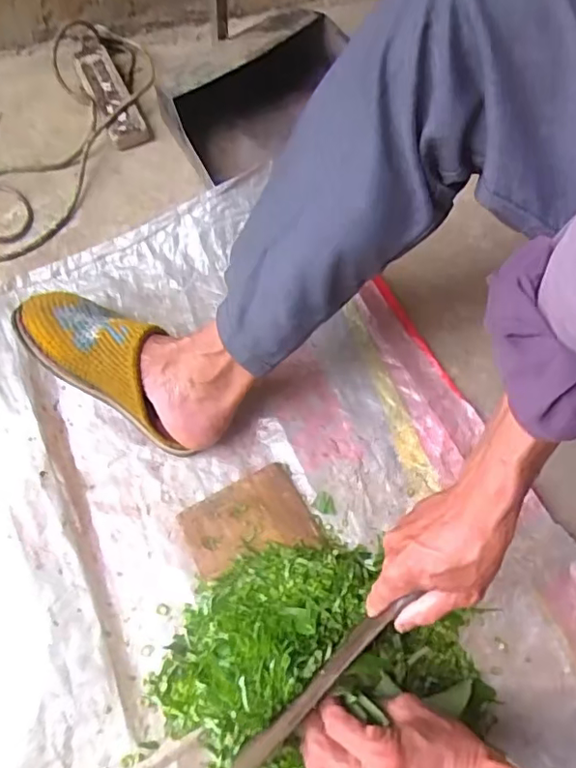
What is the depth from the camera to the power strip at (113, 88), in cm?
82.1
